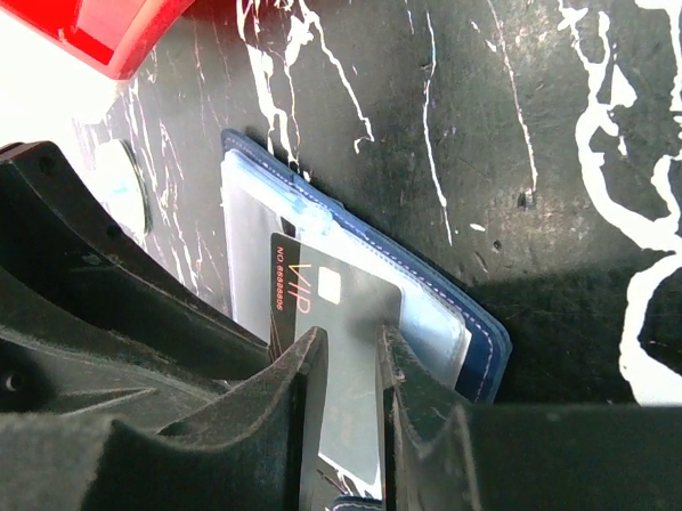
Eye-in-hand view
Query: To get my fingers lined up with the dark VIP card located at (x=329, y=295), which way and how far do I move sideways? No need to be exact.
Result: left: 7mm
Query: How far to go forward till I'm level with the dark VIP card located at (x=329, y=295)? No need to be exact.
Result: 21mm
